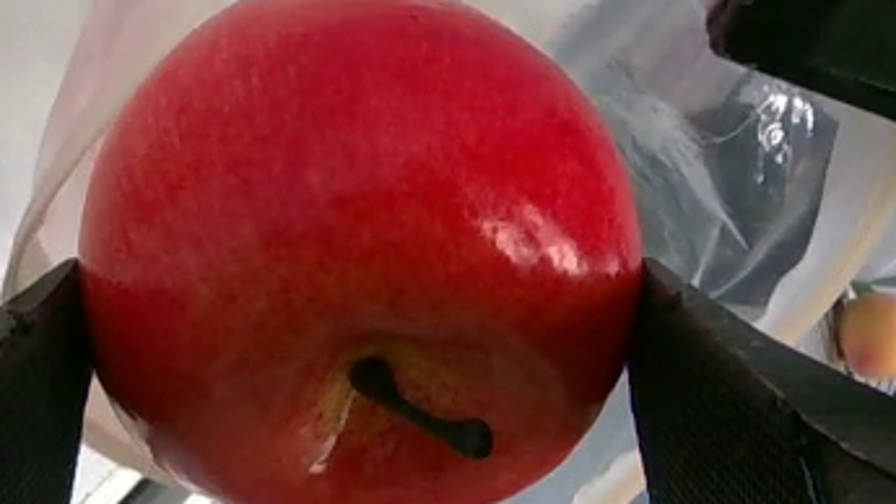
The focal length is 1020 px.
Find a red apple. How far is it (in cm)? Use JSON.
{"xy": [362, 245], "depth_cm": 12.0}
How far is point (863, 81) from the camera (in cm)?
15.0
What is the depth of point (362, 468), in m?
0.134
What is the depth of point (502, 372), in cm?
12.8
